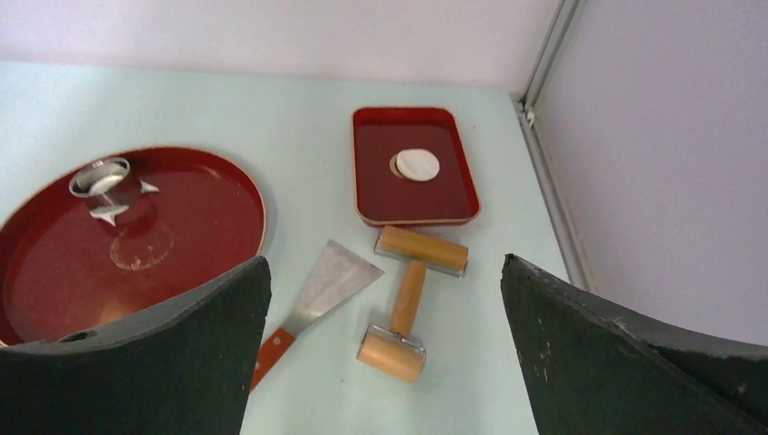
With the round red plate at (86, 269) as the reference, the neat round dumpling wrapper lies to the right in the picture.
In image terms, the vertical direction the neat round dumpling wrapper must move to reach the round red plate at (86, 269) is down.
